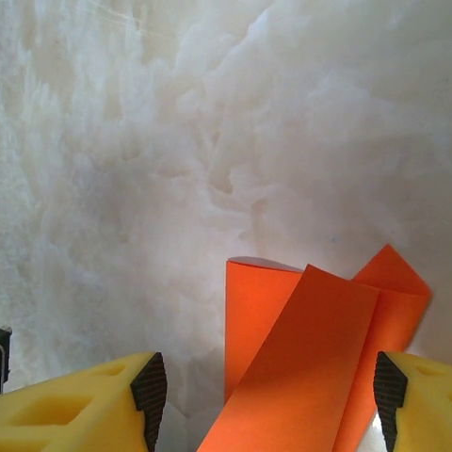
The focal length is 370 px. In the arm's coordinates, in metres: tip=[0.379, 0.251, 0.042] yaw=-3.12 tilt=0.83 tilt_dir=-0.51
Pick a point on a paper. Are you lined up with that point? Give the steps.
Paper: at (317, 388)
Where the gripper would land, going straight down: (310, 350)
Gap right in the picture ≈ 0.002 m
Gap up in the picture ≈ -0.011 m
Picture right, in the arm's axes = (cos(yaw), sin(yaw)) = (cos(-3.12), sin(-3.12)) = (-1.000, -0.022)
Picture up, in the arm's axes = (-sin(yaw), cos(yaw)) = (0.022, -1.000)
Move = gap right * picture right + gap up * picture up = 0.002 * (-1.000, -0.022) + (-0.011) * (0.022, -1.000) = (-0.002, 0.011) m
Target = tip + move = (0.379, 0.251) + (-0.002, 0.011) = (0.377, 0.262) m
Length of the move = sqrt((-0.002)^2 + 0.011^2) = 0.011 m
Lined up (within 0.02 m)? 0.011 < 0.02, so yes
